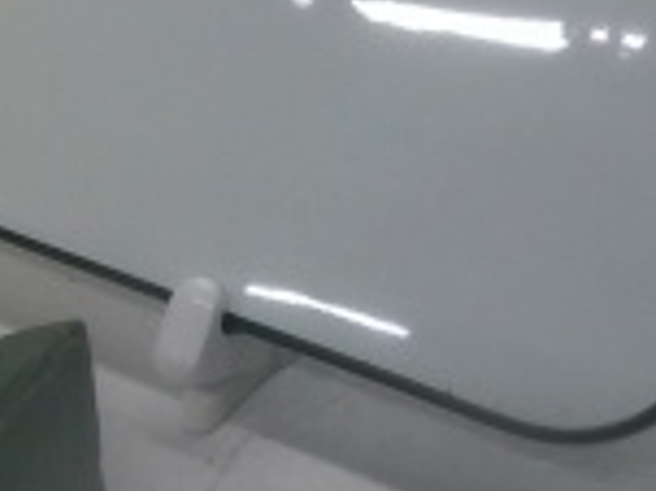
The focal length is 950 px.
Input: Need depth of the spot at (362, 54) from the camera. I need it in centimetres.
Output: About 19.9 centimetres.
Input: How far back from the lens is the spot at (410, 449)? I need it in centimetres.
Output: About 20.7 centimetres.
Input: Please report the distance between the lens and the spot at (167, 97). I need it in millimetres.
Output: About 221 millimetres.
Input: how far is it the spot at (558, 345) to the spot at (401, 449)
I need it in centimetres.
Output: About 5.1 centimetres.
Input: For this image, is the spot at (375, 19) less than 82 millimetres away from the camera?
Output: No.
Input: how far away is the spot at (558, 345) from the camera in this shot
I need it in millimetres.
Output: About 172 millimetres.
